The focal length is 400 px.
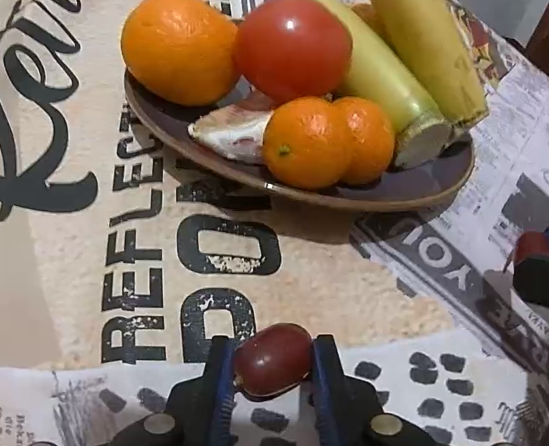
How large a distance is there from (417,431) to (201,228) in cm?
10.9

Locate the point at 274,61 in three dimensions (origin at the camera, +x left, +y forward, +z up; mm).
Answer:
(0, 151, 64)

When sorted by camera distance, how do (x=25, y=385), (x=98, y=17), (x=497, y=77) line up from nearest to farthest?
(x=25, y=385)
(x=98, y=17)
(x=497, y=77)

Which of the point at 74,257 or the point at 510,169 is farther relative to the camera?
the point at 510,169

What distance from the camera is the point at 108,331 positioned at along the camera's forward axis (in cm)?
12.6

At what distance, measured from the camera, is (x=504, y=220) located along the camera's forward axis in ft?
0.637

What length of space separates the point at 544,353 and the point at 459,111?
123 millimetres

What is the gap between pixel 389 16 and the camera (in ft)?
0.602

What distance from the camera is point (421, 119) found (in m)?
0.170

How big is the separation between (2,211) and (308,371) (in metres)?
0.140

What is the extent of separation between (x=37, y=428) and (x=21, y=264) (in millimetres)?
64

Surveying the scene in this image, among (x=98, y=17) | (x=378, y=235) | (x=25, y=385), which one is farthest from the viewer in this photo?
(x=98, y=17)

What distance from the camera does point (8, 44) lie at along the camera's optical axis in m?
0.193

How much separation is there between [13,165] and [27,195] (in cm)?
2.3

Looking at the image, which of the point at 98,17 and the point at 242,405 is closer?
the point at 242,405

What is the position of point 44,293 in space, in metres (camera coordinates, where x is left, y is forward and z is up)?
(0.086, 0.130, -0.025)

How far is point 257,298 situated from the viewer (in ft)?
0.469

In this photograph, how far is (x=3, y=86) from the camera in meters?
0.181

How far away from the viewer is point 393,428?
0.073 metres

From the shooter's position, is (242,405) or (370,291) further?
(370,291)

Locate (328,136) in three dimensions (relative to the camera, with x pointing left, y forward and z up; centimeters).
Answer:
(-1.9, 13.7, 3.0)

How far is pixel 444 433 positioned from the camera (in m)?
0.118

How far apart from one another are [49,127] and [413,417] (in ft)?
0.683
